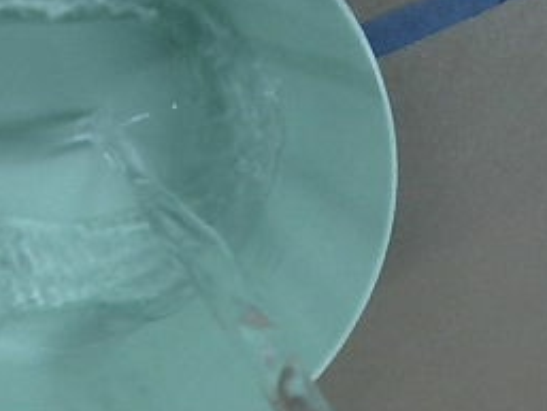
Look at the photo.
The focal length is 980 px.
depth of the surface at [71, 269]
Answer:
About 22.7cm
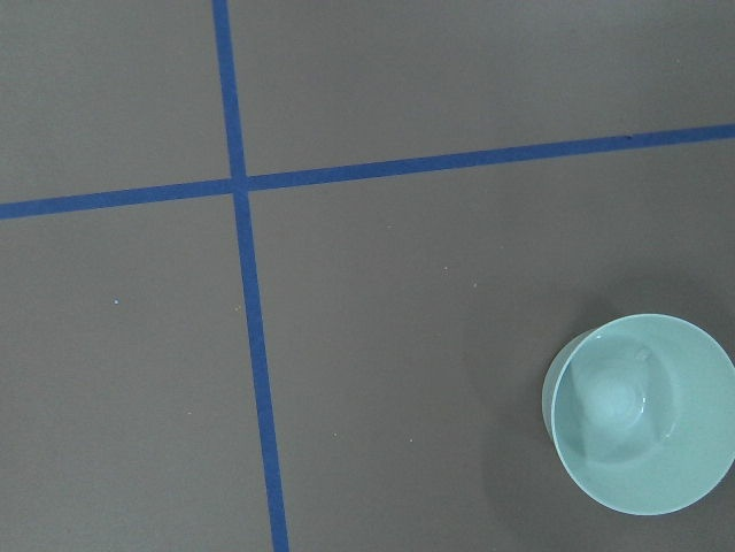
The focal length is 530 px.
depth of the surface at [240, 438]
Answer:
About 35.1cm
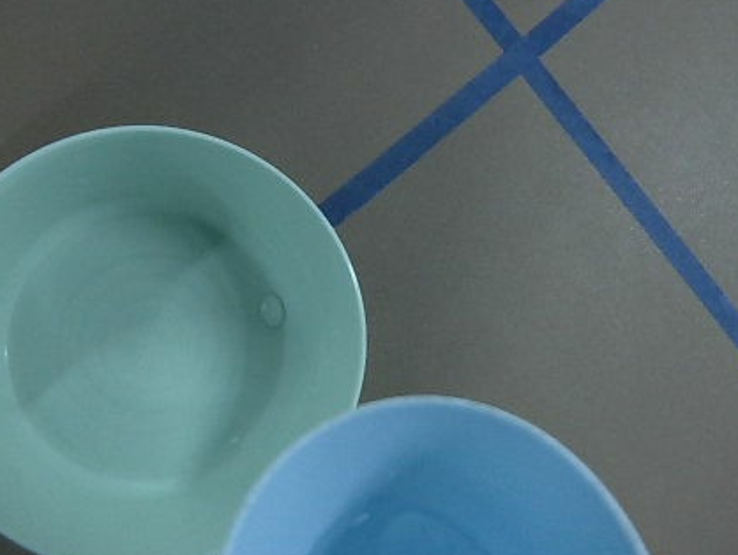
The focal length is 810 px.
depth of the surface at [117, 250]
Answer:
About 25.6cm
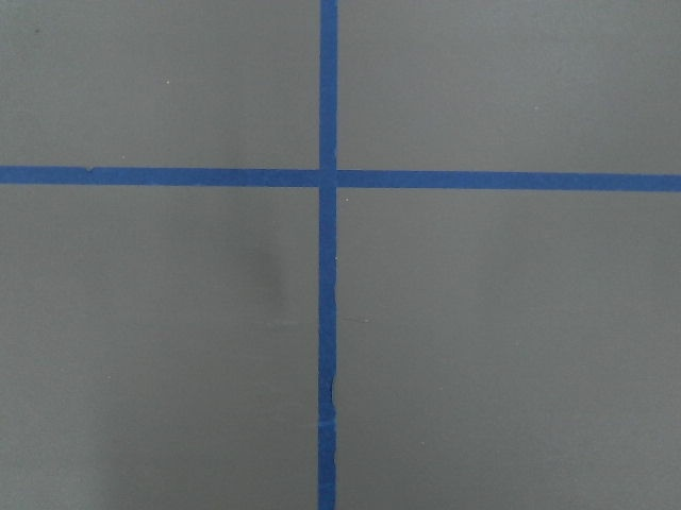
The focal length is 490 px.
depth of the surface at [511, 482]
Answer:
About 28.0cm
